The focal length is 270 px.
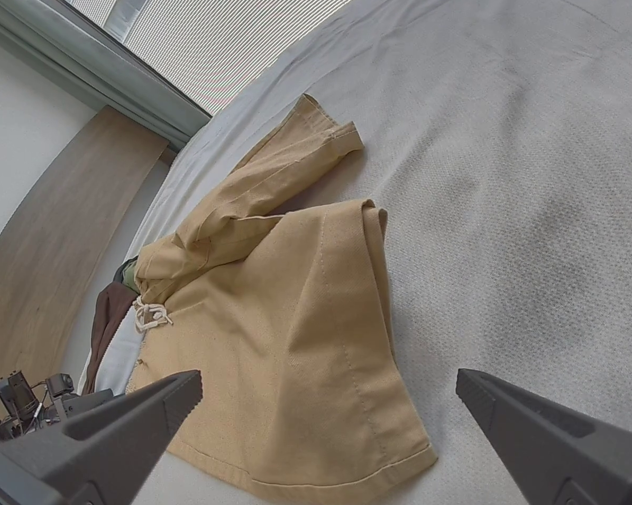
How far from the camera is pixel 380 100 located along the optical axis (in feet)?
0.830

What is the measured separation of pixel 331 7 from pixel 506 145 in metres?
1.140

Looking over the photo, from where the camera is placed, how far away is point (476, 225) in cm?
13.1

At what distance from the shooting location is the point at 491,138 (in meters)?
0.142

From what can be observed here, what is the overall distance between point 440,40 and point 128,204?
1.236 m

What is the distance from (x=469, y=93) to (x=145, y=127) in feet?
4.919

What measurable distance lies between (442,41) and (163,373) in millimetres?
501

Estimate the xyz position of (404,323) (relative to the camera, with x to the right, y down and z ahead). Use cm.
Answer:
(4.7, 3.8, 14.1)

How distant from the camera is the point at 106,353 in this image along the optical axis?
430mm

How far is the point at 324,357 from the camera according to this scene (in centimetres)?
11.5

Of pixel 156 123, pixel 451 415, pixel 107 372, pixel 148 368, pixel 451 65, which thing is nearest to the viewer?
pixel 451 415

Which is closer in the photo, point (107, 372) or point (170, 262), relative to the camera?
point (170, 262)

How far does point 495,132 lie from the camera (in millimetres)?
142

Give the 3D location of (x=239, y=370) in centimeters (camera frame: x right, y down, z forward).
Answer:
(-6.3, 9.7, 21.2)

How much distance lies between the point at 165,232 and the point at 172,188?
1.156 feet

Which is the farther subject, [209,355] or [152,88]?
[152,88]

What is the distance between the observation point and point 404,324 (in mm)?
140

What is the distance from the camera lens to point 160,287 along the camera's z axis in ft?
1.260

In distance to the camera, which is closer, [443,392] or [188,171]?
[443,392]

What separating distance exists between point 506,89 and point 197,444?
379mm

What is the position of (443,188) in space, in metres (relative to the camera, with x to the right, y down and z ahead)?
(0.078, -0.039, 0.154)

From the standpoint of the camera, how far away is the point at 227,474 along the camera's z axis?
0.556 ft

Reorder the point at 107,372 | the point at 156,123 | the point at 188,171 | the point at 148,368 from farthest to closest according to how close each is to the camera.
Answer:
the point at 156,123 > the point at 188,171 > the point at 107,372 > the point at 148,368
